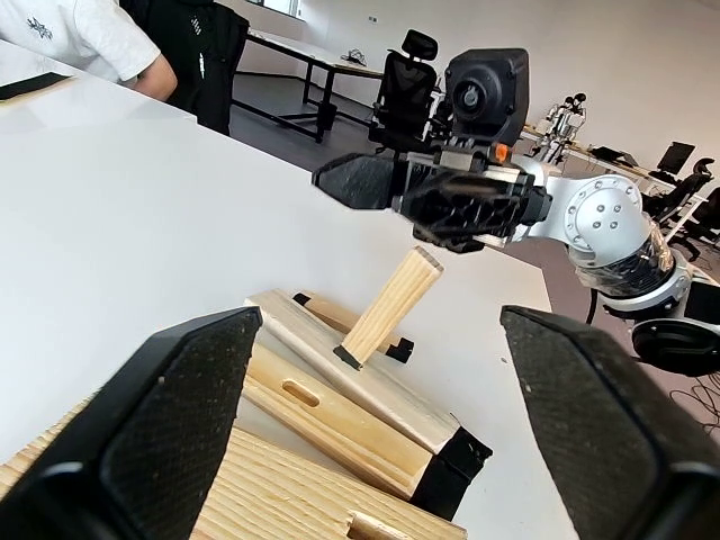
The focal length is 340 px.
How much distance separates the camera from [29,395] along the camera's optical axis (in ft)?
0.68

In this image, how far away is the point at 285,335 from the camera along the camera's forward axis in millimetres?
299

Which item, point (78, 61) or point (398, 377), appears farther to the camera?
point (78, 61)

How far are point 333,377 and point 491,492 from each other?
5.71 inches

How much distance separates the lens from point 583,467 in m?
0.06

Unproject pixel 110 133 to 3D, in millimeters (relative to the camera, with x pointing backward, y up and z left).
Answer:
(-524, 246, 401)

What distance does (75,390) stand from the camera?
0.22m

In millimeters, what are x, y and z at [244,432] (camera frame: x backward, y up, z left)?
(-210, -86, 78)

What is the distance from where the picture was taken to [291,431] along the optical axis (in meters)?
0.24

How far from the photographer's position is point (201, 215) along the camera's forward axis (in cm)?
42.2

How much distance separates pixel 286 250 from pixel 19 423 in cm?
27.7

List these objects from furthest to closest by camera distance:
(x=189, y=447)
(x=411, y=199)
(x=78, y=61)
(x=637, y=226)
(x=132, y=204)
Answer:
(x=78, y=61) > (x=132, y=204) > (x=637, y=226) > (x=411, y=199) > (x=189, y=447)

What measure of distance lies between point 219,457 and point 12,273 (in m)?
0.33

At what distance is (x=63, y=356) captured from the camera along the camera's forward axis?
0.768 feet

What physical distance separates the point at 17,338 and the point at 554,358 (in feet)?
1.07

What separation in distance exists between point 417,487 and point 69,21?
1.14 metres

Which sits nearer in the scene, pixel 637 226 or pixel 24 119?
pixel 637 226

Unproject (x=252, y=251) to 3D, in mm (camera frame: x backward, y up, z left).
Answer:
(-396, 49, 139)

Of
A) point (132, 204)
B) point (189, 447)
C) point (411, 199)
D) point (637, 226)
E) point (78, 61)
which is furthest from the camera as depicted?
point (78, 61)

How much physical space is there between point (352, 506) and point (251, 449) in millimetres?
68

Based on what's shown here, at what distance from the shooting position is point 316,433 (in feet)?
0.76

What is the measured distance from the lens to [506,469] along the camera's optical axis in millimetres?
273

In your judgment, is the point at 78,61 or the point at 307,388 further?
the point at 78,61
